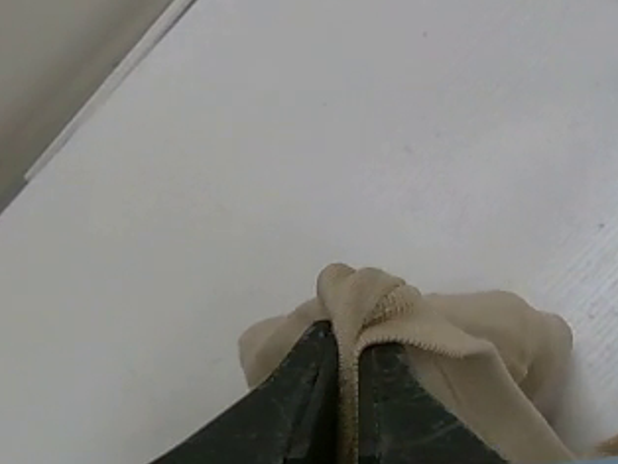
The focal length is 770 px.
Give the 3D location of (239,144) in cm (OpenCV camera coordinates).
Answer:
(-4.5, -5.7, 51.2)

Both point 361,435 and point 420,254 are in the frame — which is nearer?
point 361,435

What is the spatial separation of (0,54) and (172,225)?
0.165 meters

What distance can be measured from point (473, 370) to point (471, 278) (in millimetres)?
261

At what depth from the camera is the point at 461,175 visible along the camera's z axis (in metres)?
0.442

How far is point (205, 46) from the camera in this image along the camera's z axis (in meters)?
0.550

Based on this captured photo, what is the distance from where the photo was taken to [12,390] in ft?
1.711

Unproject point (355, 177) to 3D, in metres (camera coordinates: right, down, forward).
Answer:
(0.029, -0.033, 0.470)

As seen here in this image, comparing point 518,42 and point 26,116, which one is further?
point 26,116

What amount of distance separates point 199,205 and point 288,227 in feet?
0.222

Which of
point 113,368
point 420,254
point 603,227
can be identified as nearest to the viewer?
point 603,227

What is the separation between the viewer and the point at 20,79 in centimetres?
56.0

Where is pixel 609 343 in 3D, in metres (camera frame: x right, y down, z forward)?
(0.154, 0.057, 0.380)

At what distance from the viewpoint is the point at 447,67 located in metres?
0.468

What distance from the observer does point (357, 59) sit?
1.627 feet

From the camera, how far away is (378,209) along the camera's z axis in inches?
17.98

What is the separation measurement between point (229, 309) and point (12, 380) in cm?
16.3

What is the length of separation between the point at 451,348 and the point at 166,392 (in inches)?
13.62

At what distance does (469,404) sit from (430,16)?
1.193 ft

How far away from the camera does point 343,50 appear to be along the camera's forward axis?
1.649 ft

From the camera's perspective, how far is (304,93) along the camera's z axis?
0.504m

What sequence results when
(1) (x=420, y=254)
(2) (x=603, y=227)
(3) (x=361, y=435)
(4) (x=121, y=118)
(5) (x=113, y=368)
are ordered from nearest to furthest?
(3) (x=361, y=435), (2) (x=603, y=227), (1) (x=420, y=254), (5) (x=113, y=368), (4) (x=121, y=118)

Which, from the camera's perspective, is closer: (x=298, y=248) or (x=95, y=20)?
(x=298, y=248)
